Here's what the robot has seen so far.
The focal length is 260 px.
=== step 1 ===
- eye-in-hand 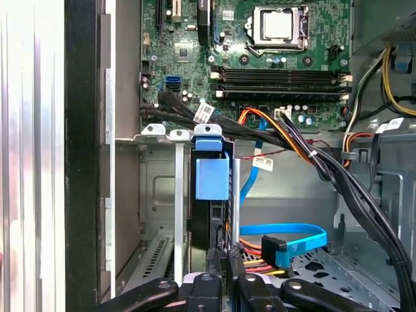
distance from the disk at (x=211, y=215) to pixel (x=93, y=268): 7.6 cm
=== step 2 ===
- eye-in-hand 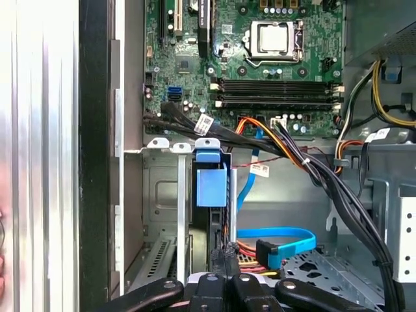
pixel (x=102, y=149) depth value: 16.2 cm
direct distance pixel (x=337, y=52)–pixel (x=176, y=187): 26.5 cm
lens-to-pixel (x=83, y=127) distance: 16.0 cm
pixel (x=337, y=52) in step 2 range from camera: 31.9 cm
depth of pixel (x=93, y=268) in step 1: 14.8 cm
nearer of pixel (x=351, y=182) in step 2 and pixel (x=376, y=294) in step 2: Pixel (x=376, y=294) in step 2
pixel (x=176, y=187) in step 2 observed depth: 33.5 cm
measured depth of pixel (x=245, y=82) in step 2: 31.1 cm
